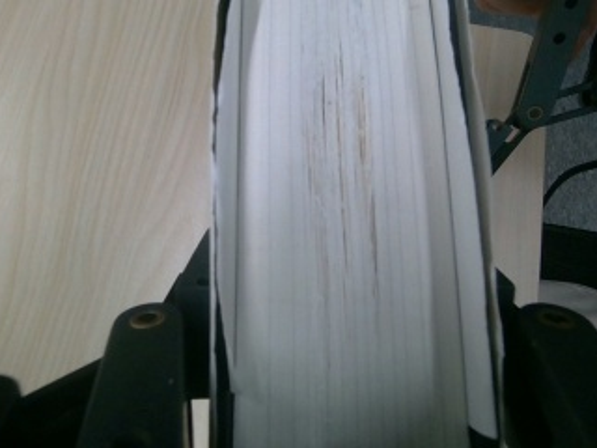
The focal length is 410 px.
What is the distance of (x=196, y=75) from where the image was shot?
30.4 cm

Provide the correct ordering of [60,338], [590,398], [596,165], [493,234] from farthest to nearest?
[596,165]
[493,234]
[60,338]
[590,398]

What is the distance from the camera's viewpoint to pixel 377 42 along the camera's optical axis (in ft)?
0.241

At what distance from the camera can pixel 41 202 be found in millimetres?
277

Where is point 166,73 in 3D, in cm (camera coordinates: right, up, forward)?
(-10.0, 11.4, 30.4)

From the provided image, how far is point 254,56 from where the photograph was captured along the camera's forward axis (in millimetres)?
73

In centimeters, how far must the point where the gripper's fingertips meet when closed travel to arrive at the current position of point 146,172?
21.1

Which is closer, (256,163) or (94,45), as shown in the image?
(256,163)

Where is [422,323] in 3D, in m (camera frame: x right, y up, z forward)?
(0.020, -0.016, 0.067)

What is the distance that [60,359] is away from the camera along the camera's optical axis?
0.830 feet

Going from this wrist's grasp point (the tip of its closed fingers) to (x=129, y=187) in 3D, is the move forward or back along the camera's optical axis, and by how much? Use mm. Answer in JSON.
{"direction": "forward", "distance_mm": 168}

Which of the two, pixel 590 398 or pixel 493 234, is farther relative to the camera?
pixel 493 234

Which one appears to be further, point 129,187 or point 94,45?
point 94,45

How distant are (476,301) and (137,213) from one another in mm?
254

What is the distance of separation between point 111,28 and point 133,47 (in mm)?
25

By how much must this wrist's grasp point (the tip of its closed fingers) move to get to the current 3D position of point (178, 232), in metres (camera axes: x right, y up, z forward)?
(-0.089, 0.002, 0.161)

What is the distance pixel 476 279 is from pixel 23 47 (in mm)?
370

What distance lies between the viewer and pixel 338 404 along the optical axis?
0.213 feet

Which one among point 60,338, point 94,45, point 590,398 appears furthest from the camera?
point 94,45

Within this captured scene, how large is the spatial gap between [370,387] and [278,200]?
0.111ft

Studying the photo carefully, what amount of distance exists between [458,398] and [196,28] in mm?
324

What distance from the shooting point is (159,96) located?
0.299m

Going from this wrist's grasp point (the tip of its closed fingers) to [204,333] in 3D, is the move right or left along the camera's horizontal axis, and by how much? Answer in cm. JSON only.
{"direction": "left", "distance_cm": 2.4}

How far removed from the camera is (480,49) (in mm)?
319

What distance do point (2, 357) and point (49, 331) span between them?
0.105 ft

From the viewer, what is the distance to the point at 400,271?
68 mm

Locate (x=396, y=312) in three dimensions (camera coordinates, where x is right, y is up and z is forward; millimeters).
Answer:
(16, -15, 67)
